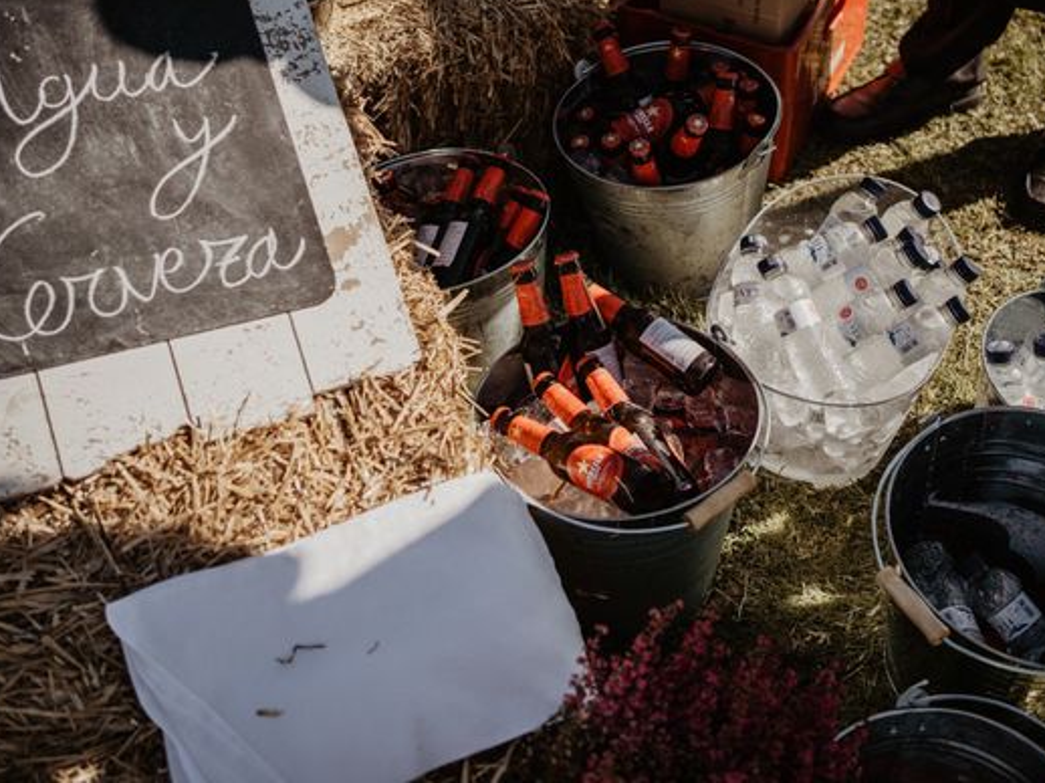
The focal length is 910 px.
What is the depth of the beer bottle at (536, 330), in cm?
254.7
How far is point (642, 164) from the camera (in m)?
2.96
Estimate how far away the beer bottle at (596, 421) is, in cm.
233.0
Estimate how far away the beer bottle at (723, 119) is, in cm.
308.0
